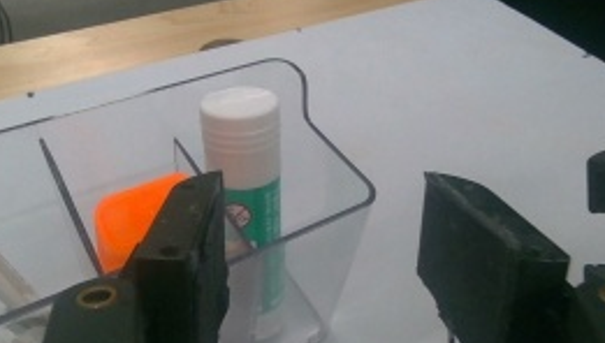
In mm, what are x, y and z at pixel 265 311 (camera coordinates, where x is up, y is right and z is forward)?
(-46, -12, 163)

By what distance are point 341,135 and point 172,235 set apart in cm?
24.4

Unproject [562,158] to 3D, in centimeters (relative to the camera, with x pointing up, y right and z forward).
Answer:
(0.7, 16.1, 32.3)

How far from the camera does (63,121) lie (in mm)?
145

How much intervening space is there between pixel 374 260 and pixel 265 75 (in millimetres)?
114

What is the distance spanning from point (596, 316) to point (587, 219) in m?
0.251

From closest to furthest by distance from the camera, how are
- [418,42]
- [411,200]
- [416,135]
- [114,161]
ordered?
[114,161], [411,200], [416,135], [418,42]

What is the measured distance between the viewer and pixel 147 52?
0.397 metres

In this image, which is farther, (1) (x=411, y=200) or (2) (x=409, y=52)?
(2) (x=409, y=52)

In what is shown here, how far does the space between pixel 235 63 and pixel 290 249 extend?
242 millimetres

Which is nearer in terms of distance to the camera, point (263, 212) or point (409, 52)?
point (263, 212)

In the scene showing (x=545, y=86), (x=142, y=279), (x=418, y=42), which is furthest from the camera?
(x=418, y=42)

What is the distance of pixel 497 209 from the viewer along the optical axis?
0.288 ft

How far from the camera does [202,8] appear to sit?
17.91 inches

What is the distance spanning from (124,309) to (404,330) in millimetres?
177

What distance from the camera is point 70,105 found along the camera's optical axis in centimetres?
30.7

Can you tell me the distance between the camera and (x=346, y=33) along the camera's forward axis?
0.408 metres

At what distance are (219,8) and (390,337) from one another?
344 mm

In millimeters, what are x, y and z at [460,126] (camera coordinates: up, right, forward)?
(29, 102, 336)

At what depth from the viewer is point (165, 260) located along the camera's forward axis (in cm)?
7.2

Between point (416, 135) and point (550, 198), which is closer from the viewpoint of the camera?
point (550, 198)

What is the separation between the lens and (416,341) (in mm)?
217

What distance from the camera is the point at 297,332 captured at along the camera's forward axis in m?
0.193
